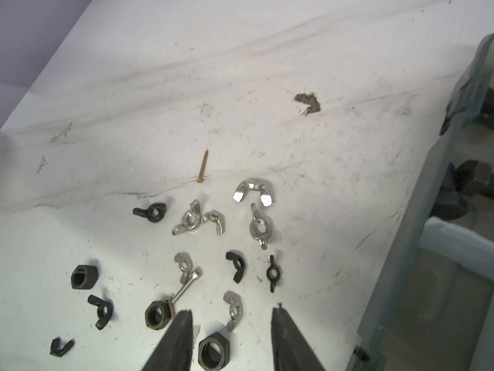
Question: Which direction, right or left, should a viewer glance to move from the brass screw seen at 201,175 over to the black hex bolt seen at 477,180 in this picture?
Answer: right

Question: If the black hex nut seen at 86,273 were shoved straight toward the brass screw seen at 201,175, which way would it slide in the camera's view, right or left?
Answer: right

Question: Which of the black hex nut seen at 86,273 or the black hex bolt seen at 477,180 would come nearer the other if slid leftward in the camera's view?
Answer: the black hex bolt

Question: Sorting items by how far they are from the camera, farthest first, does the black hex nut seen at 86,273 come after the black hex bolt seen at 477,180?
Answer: no

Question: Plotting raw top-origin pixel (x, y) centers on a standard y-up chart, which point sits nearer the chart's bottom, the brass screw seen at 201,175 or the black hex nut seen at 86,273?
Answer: the brass screw

